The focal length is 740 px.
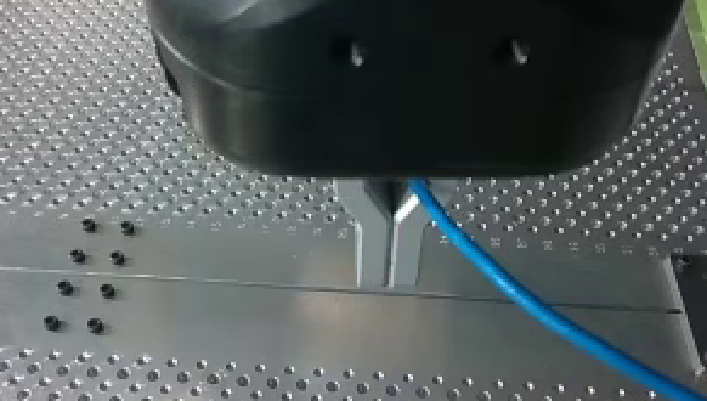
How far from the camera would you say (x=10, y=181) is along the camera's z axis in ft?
1.971

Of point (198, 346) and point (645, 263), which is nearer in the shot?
point (198, 346)

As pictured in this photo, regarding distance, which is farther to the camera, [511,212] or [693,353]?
[511,212]

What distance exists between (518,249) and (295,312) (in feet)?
0.594

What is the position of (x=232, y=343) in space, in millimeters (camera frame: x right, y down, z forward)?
(-84, 99, 504)

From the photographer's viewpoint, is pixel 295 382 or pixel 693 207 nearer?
pixel 295 382

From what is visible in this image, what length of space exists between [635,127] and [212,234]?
38.7 cm

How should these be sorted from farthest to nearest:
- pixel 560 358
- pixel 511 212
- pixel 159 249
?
pixel 511 212
pixel 159 249
pixel 560 358

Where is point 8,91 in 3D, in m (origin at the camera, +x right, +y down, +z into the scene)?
(-0.317, -0.100, 0.678)

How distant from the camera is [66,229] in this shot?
568mm

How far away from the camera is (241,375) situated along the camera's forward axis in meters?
0.487

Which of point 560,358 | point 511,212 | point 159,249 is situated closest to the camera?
point 560,358

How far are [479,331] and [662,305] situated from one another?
13.8cm

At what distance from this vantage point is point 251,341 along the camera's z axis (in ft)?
1.661

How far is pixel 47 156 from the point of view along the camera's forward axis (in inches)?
24.48

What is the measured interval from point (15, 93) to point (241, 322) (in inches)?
13.20

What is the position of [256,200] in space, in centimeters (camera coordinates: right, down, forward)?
(-7.9, 0.0, 59.6)

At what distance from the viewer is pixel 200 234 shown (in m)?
0.570

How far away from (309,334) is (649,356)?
235 mm

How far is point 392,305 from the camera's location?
532mm

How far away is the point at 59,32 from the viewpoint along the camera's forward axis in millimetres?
740

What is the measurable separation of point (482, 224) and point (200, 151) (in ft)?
0.807

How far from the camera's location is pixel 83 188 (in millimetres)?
598
